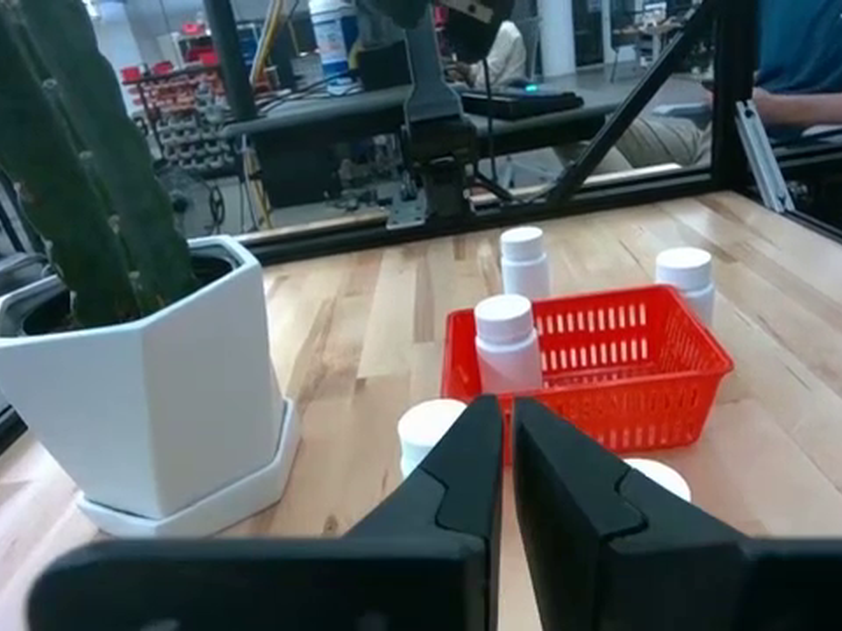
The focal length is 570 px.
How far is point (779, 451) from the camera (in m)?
0.32
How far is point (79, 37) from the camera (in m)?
0.26
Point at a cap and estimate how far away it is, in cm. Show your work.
Pixel: (681, 262)
Endpoints: (656, 269), (711, 269)
Apparent span = 711 − 656 = 55 px
True span ≈ 3.6 cm
Depth = focal length × true span ÷ apparent span = 570 × 3.6 ÷ 55 = 37.3 cm
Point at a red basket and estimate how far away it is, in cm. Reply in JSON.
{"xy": [621, 360], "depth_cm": 41.1}
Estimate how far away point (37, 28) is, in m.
0.25
